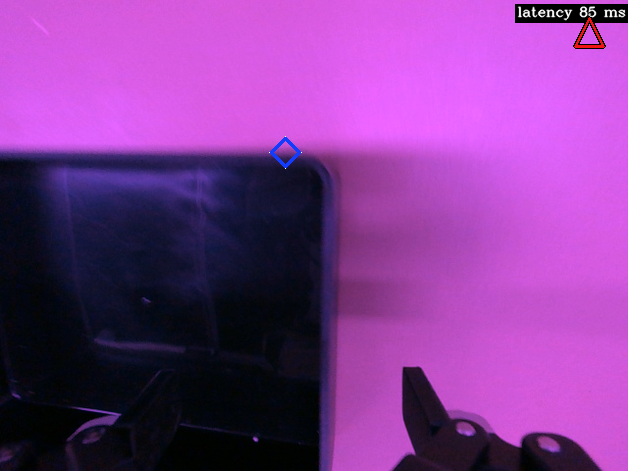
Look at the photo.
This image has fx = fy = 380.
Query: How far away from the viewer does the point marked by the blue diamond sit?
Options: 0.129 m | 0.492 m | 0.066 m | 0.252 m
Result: 0.252 m
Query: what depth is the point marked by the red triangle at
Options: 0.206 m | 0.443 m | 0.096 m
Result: 0.206 m
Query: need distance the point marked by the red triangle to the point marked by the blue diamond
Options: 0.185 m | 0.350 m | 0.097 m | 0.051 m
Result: 0.185 m
